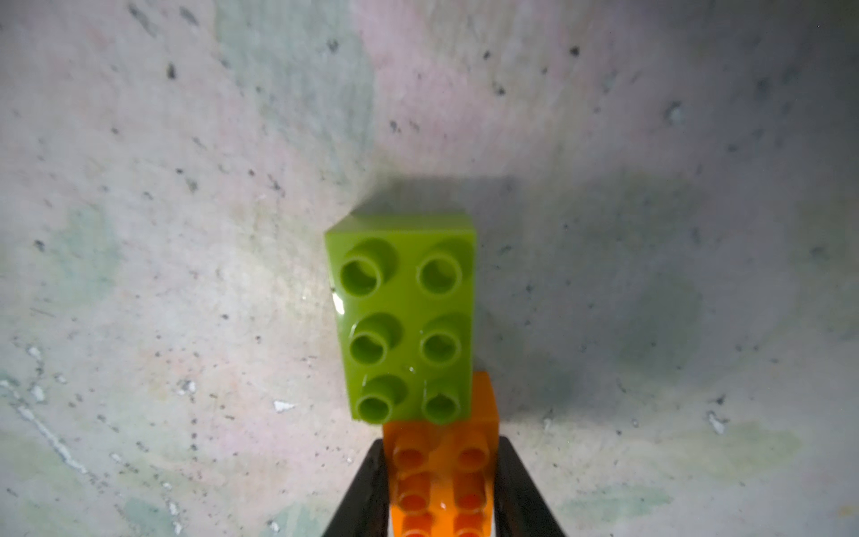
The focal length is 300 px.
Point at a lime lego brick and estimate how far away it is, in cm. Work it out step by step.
Pixel: (386, 319)
Edge pixels: (337, 319), (471, 319)
Size in pixels = 471 − 337 = 134 px
Physical size ≈ 3.0 cm
Distance = focal length × physical size ÷ size in pixels = 300 × 3.0 ÷ 134 = 6.7 cm
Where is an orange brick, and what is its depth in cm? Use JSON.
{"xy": [440, 457], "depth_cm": 8.0}
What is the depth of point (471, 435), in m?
0.077
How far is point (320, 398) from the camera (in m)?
0.101
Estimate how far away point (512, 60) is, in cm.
6.7
